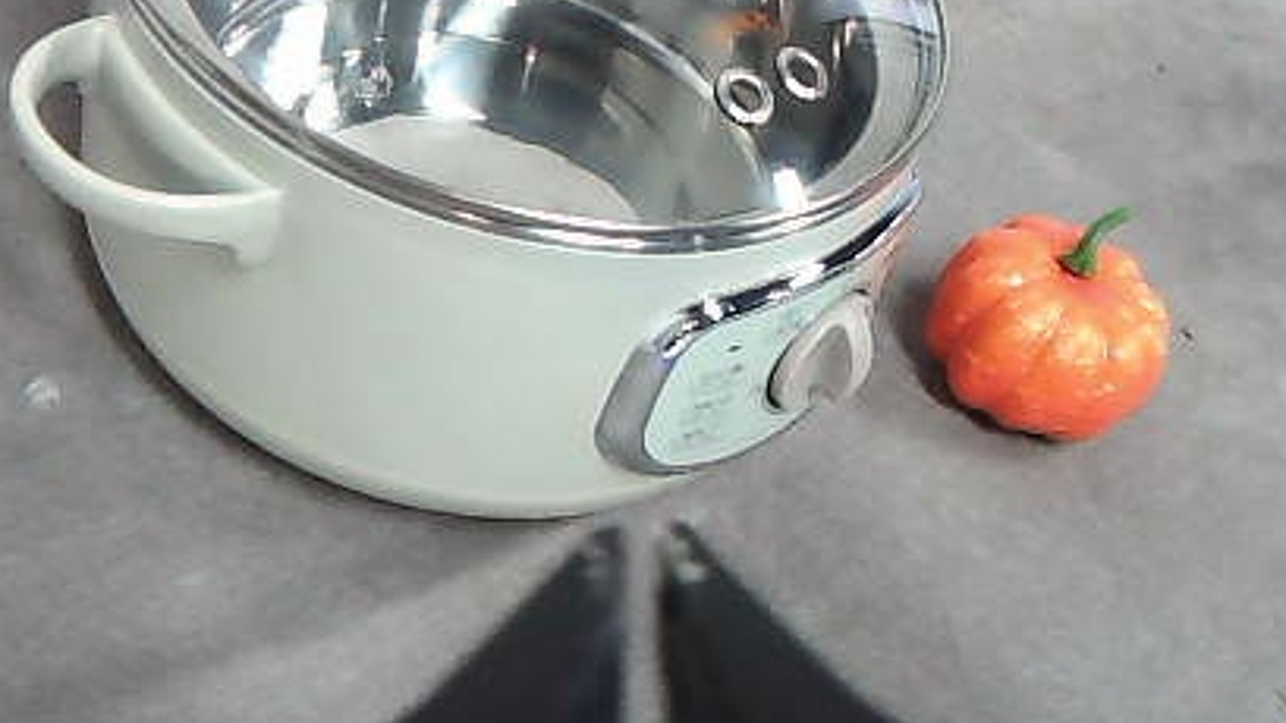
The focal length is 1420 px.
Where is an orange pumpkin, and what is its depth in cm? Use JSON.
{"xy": [1048, 331], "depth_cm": 47.7}
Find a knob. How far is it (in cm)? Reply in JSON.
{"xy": [825, 363], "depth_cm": 39.8}
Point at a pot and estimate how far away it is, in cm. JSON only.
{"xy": [504, 64], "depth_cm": 50.6}
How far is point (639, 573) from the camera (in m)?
0.435
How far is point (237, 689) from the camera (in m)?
0.387
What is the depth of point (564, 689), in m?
0.097
